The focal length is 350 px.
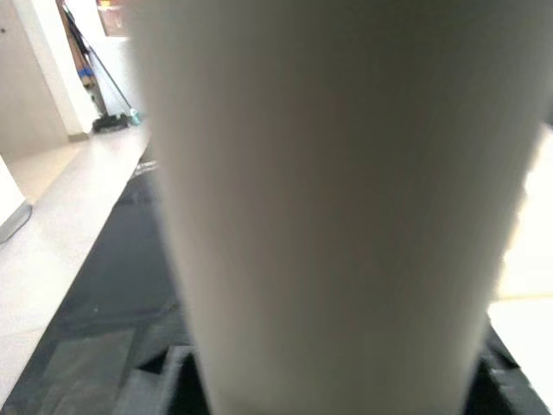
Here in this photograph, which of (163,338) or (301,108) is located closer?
(301,108)

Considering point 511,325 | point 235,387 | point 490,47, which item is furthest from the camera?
point 511,325

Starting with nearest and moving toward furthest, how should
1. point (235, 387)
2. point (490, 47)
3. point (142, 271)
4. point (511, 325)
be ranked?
point (490, 47) < point (235, 387) < point (511, 325) < point (142, 271)

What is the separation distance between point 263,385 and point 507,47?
6.0 centimetres

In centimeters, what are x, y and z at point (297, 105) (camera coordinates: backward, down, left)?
(-3.7, -1.0, -0.2)

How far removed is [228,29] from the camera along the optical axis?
36 millimetres

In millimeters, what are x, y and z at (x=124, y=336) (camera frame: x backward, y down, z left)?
(-268, 105, 117)

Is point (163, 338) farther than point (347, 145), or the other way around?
point (163, 338)

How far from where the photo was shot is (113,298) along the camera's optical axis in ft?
1.001

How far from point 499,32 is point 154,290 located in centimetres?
32.0

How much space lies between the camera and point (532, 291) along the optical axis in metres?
0.260

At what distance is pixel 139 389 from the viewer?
0.062 metres

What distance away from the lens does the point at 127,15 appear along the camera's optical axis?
0.136ft

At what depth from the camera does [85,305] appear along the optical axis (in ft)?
0.988

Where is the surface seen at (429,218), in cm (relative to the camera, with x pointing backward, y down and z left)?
(-4.3, 0.2, -1.9)

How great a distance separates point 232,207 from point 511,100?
0.113 ft

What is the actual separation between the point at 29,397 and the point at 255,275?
0.888ft

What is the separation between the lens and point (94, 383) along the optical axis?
0.772 ft

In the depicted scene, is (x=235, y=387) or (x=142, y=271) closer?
(x=235, y=387)

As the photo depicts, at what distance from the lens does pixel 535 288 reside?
262 millimetres

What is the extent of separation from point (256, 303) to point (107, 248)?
14.57 inches

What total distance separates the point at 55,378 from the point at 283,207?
280mm

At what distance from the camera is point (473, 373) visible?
0.210 feet
